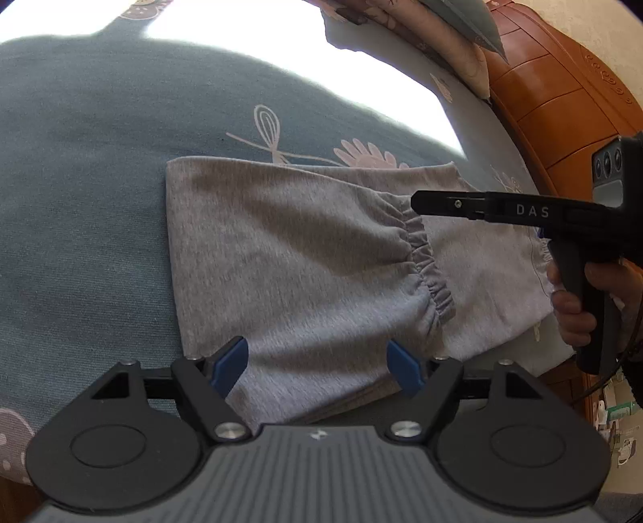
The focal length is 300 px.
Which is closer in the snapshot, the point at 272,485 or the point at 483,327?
the point at 272,485

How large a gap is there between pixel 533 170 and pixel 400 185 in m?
0.957

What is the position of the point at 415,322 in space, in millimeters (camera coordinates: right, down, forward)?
(84, 43, 247)

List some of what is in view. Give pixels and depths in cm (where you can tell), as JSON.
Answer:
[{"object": "blue bedspread", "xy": [80, 181], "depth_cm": 15.3}, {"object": "grey garment", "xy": [305, 257], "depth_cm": 22.3}, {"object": "wooden headboard", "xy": [563, 100]}]

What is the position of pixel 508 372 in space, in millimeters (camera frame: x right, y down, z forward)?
(63, 33, 80)

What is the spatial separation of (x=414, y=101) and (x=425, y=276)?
41.2 centimetres

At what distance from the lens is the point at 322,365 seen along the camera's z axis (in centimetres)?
19.9

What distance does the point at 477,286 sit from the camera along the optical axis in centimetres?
33.9

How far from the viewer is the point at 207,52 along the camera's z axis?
25.8cm

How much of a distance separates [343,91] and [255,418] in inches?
15.88

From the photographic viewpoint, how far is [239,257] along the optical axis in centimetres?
19.7

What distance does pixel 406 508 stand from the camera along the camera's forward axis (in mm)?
37

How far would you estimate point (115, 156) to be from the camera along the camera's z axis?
0.562 feet

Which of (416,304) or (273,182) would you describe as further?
(416,304)

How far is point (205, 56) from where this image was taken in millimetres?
254

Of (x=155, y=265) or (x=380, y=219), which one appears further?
(x=380, y=219)

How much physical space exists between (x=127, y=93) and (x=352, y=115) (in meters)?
0.269

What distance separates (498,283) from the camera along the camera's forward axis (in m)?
0.373
